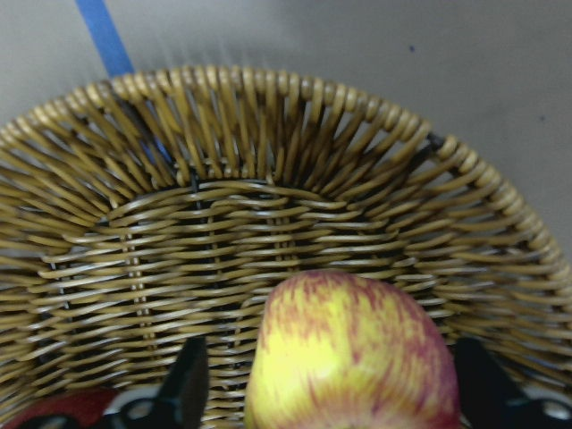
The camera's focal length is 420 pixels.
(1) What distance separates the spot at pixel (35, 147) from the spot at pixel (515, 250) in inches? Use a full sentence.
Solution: The real-world distance between the spot at pixel (35, 147) and the spot at pixel (515, 250) is approximately 6.5 inches.
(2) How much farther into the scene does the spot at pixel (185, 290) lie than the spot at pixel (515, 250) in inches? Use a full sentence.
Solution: The offset in depth of the spot at pixel (185, 290) relative to the spot at pixel (515, 250) is 1.5 inches.
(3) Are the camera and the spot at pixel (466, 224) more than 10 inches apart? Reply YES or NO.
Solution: NO
